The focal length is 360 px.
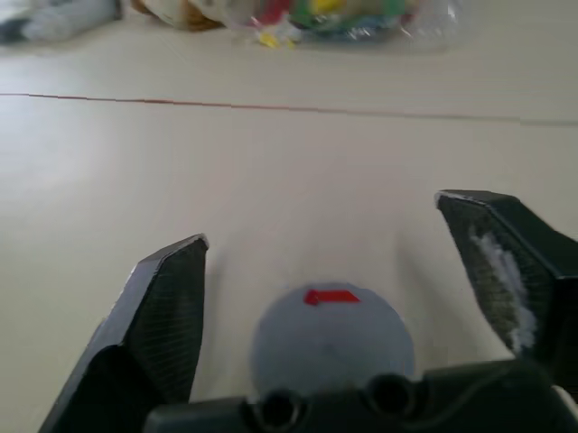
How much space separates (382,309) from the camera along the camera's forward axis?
0.305 ft

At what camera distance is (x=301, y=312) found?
0.094 meters

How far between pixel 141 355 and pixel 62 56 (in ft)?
1.178

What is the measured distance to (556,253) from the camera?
0.193 ft

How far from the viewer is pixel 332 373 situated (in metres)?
0.083

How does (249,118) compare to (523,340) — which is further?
(249,118)

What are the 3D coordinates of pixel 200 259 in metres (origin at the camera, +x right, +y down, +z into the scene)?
(-0.023, 0.012, 0.098)

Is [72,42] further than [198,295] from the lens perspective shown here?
Yes

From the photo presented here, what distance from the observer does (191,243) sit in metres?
0.095

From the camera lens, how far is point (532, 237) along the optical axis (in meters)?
0.063

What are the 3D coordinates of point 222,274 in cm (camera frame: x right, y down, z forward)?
(-2.2, 2.1, 12.9)

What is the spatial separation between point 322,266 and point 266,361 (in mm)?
49

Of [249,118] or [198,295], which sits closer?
[198,295]

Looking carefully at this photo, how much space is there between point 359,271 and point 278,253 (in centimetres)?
3.1

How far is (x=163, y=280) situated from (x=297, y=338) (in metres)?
0.037

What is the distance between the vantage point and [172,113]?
0.740 feet

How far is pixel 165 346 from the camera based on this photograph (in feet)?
0.230
